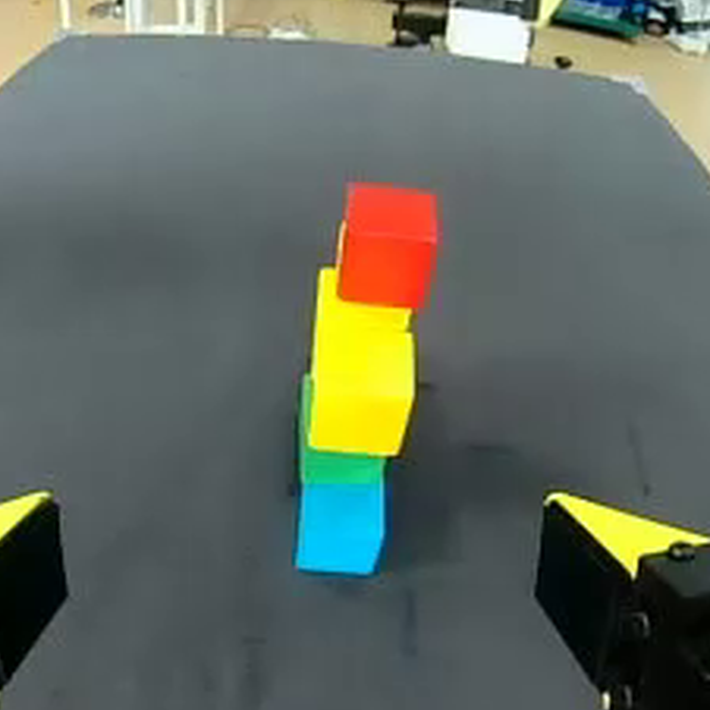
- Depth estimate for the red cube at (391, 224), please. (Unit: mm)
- Along the camera's viewing axis, the red cube at (391, 224) is 216 millimetres out.
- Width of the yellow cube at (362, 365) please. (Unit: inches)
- The yellow cube at (362, 365) is roughly 1.2 inches across.
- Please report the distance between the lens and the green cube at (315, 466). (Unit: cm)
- From the viewpoint of this photo, the green cube at (315, 466) is 22.9 centimetres away.
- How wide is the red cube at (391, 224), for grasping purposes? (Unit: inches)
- To grasp the red cube at (391, 224), the gripper must open about 1.2 inches.
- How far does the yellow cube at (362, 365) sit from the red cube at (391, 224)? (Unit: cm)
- The segment joining the red cube at (391, 224) and the yellow cube at (362, 365) has a length of 4.7 centimetres.
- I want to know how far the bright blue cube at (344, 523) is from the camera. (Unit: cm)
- From the viewpoint of this photo, the bright blue cube at (344, 523) is 22.5 centimetres away.
